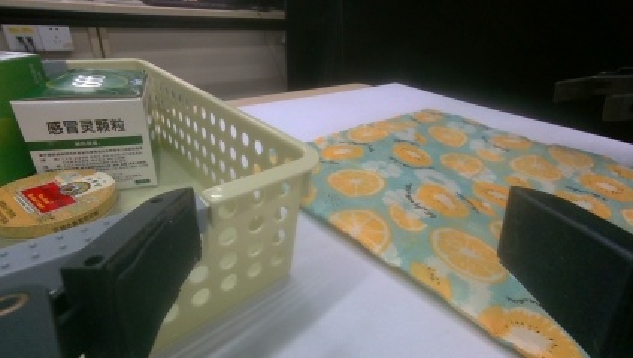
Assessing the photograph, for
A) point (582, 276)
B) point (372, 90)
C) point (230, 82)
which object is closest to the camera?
point (582, 276)

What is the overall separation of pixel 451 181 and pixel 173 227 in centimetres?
29.1

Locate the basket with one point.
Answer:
(245, 179)

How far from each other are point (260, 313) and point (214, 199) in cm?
8.5

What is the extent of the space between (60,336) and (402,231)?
20.8 cm

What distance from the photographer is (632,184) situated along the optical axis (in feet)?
1.13

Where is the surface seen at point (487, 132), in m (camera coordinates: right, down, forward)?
(0.237, -0.064, 0.441)

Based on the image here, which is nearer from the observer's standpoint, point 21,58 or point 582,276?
point 582,276

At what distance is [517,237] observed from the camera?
0.09m

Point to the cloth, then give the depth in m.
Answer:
[447, 185], 0.304 m

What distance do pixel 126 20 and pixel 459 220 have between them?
1144 millimetres

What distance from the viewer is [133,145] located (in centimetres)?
24.8

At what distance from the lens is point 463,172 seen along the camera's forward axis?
1.108 ft

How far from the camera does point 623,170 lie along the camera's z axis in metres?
0.37

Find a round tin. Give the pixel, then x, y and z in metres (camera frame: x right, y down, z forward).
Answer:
[52,202], at (-0.166, 0.015, 0.203)

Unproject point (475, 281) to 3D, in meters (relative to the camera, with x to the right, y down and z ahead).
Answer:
(0.099, 0.064, 0.199)

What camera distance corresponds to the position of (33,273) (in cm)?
7.6

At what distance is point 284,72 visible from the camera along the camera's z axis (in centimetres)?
189.1

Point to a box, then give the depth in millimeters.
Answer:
(85, 127), 230 millimeters

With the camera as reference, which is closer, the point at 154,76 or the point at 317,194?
the point at 317,194

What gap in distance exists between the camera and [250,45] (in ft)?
5.54
